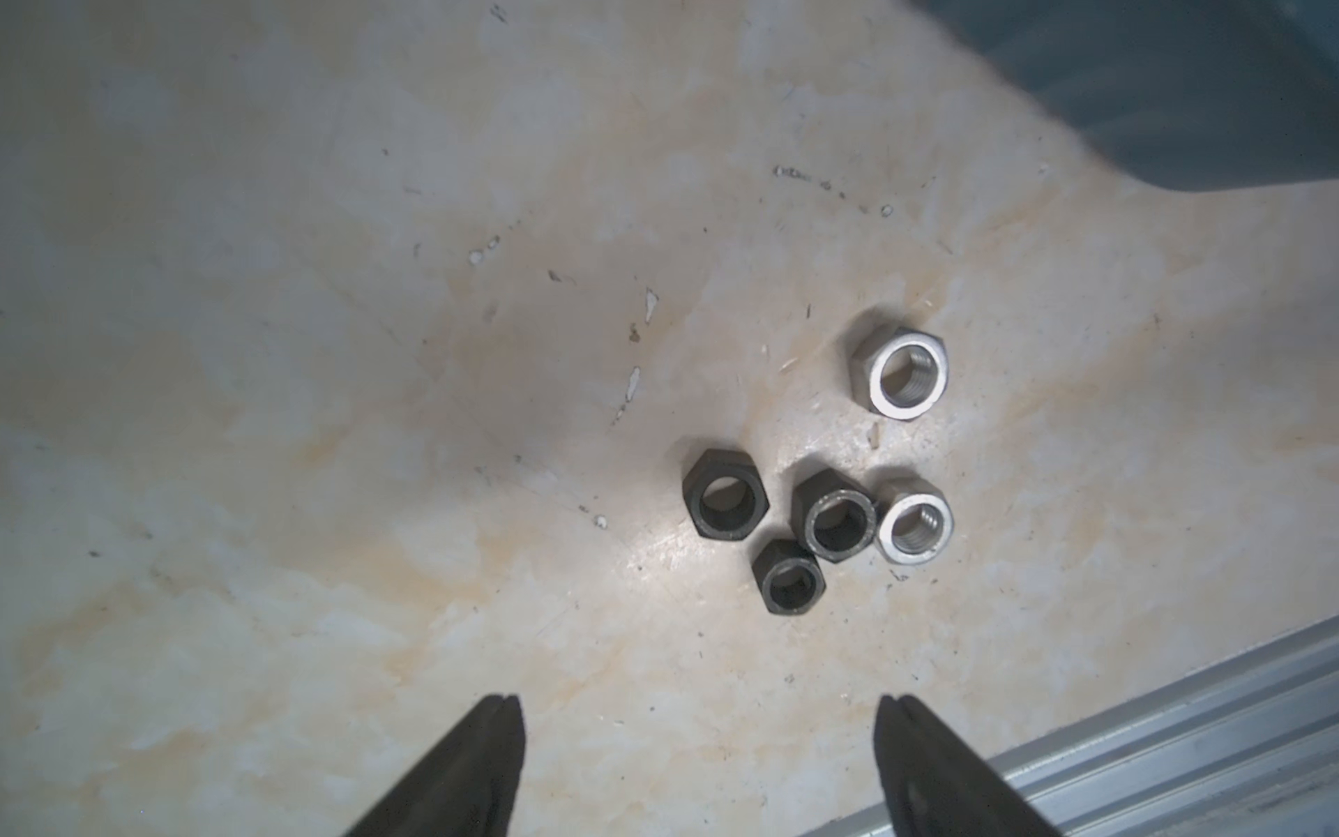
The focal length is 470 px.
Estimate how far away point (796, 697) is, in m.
0.176
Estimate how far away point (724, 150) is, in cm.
12.2
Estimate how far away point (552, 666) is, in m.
0.164
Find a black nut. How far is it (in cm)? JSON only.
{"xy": [727, 513], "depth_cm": 14.8}
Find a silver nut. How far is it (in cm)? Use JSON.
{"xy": [895, 390], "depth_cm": 14.4}
